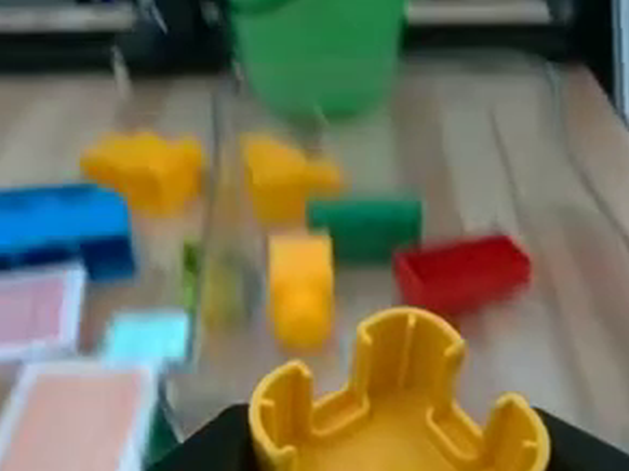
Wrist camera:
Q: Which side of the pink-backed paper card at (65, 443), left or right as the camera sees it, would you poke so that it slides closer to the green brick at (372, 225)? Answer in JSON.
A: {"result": "left"}
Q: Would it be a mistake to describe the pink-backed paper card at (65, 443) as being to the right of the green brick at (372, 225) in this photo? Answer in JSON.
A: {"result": "yes"}
